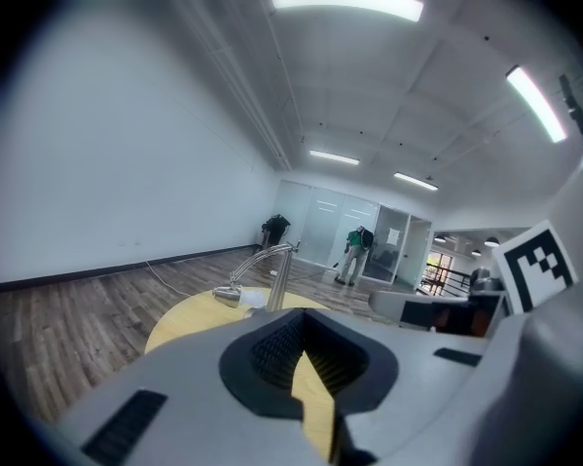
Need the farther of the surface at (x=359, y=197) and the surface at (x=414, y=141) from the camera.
The surface at (x=359, y=197).
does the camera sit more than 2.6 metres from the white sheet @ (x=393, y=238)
Yes.
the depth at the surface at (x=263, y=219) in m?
4.85 metres.
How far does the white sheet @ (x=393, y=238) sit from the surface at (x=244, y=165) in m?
4.65 metres.
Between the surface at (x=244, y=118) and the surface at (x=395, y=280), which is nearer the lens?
The surface at (x=244, y=118).
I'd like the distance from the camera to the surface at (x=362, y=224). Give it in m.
4.18 metres.
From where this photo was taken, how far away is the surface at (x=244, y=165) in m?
3.17 metres.
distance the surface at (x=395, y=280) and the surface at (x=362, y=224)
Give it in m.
2.58 metres.
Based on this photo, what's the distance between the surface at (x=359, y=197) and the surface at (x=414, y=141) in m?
2.23 metres.
